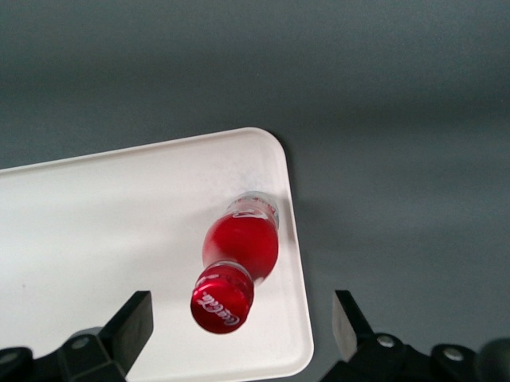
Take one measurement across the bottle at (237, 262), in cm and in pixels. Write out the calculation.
True size: about 4.7 cm
Edges: (202, 255), (271, 269)
Apparent size = sqrt((271 - 202)^2 + (269 - 255)^2) = 70 px
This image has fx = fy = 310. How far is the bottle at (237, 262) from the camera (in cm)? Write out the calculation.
Depth = focal length * true size / apparent size = 310 * 4.7 / 70 = 20.8 cm
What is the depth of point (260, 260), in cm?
20.1
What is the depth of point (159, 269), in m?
0.329
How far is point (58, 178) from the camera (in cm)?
32.1
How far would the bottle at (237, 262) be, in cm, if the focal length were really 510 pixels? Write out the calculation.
Depth = focal length * true size / apparent size = 510 * 4.7 / 70 = 34.2 cm
